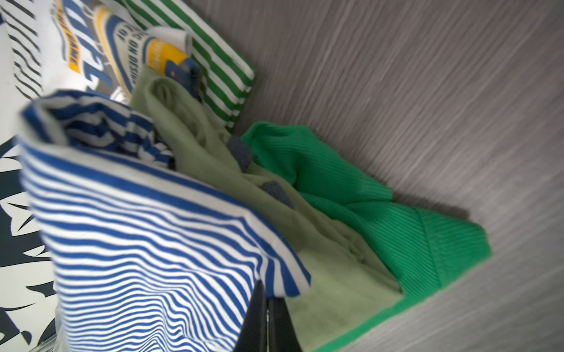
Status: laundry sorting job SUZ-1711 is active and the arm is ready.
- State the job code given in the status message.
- The job code is SUZ-1711.
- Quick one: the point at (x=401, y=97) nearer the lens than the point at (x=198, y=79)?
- yes
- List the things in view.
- Pile of assorted clothes or fabrics, dark gripper tips, grey-brown wood-grain surface
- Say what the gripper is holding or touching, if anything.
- The dark gripper tips appear to be at the edge of the striped cloth, but it isn't clear whether they are gripping it.
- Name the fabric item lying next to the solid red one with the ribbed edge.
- There is no solid red fabric with a ribbed edge in view; the one with a ribbed edge is green.
